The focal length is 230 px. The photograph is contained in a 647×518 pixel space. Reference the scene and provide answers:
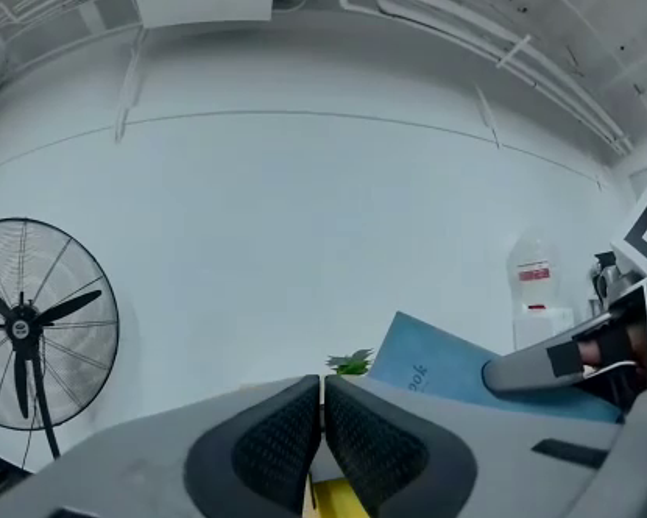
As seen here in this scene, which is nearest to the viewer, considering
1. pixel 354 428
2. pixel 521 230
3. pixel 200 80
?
pixel 354 428

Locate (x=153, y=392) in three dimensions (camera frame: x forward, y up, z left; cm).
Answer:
(80.7, -58.3, 73.8)

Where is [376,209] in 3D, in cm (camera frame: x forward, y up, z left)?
(117.1, 25.0, -27.0)

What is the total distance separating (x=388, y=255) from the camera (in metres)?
1.137

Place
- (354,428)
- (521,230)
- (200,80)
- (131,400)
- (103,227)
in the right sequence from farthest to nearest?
(521,230) > (200,80) > (103,227) > (131,400) > (354,428)

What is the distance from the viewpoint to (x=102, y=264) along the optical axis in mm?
852

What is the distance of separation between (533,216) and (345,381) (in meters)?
2.151

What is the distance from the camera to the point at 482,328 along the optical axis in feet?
3.878

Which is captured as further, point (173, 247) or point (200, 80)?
point (200, 80)

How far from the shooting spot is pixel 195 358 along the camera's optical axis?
88.0 cm

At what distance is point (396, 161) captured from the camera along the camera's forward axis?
49.56 inches

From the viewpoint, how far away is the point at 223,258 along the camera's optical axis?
980 mm

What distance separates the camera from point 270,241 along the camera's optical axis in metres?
1.035

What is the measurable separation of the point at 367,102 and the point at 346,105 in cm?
14.9

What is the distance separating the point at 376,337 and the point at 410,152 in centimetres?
106.8

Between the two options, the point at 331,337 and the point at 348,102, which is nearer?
the point at 331,337

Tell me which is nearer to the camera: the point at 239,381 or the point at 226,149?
the point at 239,381

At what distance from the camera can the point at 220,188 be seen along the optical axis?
1034 mm

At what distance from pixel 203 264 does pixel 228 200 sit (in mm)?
316

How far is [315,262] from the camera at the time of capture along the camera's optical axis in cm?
105.8

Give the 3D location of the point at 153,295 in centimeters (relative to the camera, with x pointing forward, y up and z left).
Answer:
(88.7, -15.9, 74.1)

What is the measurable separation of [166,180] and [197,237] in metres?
0.354

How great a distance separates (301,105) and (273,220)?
735mm
